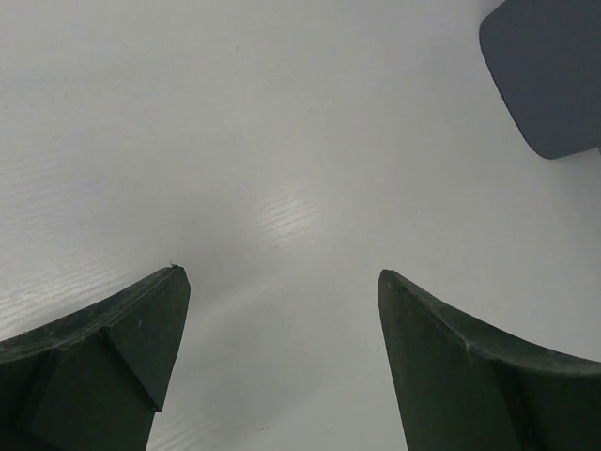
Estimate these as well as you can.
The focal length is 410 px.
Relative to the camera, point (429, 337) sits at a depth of 0.091 metres.
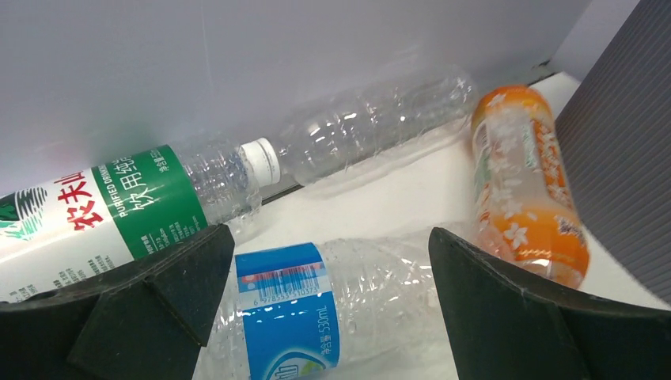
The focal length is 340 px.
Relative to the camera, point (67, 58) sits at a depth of 0.146 metres.
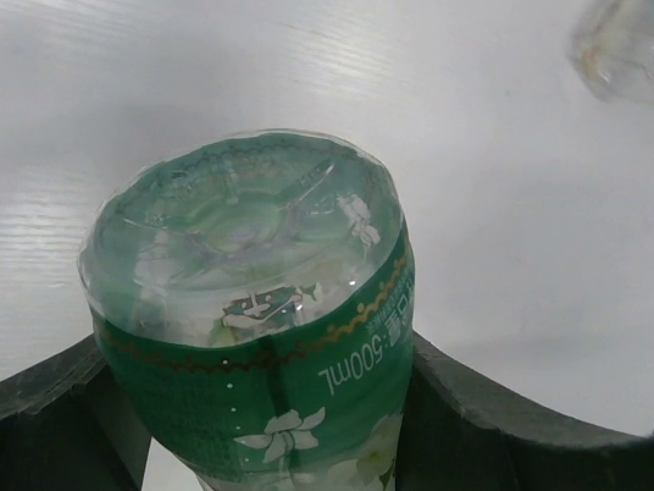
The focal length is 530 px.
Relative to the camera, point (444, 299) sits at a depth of 0.384 metres.
